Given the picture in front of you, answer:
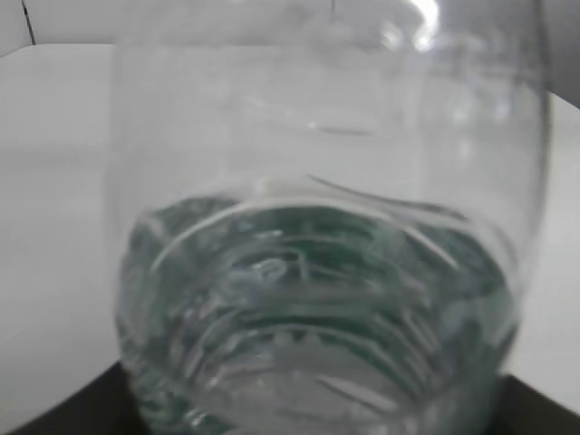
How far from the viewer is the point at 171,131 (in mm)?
350

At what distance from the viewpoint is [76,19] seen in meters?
0.585

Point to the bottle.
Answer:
(325, 272)

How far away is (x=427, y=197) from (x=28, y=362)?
0.230m

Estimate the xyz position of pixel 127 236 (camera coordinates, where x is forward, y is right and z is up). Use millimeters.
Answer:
(244, -89, -19)

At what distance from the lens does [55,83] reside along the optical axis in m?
0.453

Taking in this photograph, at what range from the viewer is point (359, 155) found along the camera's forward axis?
1.086 feet

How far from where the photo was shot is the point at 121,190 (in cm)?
28.5

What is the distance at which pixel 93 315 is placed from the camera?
0.650ft

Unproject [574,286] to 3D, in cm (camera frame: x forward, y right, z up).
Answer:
(22.2, 14.0, -4.2)

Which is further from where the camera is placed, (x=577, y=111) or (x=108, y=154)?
(x=577, y=111)

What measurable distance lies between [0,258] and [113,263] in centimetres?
5.7

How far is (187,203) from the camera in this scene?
0.889 feet

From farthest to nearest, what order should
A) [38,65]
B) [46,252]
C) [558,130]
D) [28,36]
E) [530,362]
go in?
[28,36] → [38,65] → [558,130] → [46,252] → [530,362]

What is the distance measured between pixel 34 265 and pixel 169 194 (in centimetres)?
8.4

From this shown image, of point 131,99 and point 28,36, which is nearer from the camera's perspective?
point 131,99

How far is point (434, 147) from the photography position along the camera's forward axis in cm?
34.5

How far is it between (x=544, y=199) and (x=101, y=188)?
286 millimetres
